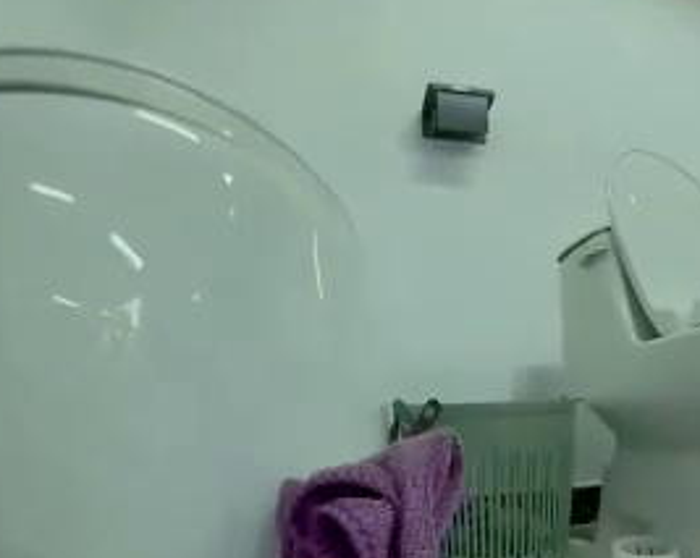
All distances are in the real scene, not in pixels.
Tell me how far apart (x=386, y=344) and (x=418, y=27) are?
40.22 inches

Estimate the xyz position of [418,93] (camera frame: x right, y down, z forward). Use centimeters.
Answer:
(18.7, -54.2, 112.0)

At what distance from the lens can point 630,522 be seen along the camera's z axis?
501 mm

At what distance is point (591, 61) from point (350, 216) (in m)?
1.040

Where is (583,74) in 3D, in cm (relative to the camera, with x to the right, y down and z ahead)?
(75.2, -71.7, 116.9)

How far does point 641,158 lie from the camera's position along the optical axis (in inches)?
28.55

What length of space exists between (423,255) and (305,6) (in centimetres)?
94.8

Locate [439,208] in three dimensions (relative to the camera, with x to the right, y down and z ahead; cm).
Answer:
(22.4, -18.5, 100.7)

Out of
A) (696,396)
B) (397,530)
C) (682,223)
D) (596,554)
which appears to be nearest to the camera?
(397,530)

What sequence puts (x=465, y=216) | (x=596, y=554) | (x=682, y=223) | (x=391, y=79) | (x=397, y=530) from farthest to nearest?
(x=391, y=79)
(x=465, y=216)
(x=682, y=223)
(x=596, y=554)
(x=397, y=530)

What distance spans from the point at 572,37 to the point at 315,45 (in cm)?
88.4

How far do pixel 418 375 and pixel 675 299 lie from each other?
551mm

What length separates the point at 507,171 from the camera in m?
1.042

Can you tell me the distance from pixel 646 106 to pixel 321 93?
1.082m

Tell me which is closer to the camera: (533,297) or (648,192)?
(648,192)

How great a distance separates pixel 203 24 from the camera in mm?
1220

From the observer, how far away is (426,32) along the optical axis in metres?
1.199

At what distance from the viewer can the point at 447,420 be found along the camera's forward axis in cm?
54.9

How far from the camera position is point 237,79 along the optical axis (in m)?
1.141

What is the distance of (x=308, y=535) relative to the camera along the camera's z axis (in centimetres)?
8.9

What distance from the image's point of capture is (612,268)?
60.0 cm

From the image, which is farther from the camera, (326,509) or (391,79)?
(391,79)
